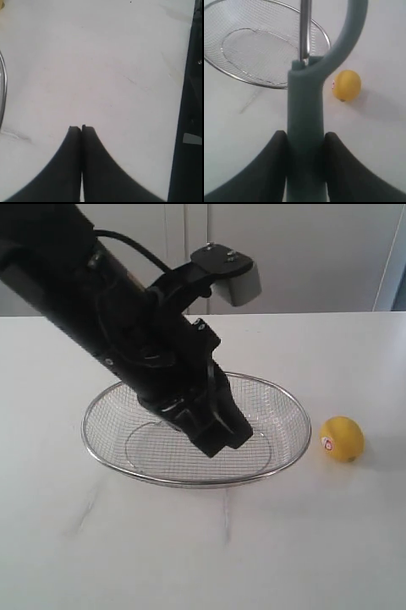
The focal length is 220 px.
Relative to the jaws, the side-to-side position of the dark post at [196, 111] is 7.3 in right.
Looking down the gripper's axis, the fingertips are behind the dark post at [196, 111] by 8.6 in.
